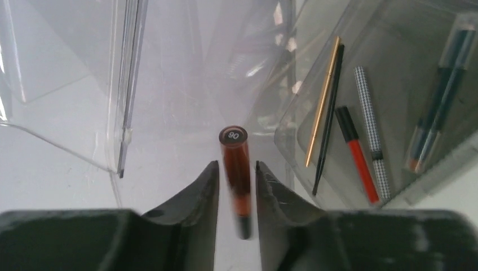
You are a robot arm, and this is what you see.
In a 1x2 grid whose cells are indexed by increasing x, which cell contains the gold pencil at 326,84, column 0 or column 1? Column 1
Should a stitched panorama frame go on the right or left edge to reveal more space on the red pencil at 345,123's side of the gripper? Right
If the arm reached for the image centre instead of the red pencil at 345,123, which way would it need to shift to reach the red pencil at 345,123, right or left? Right
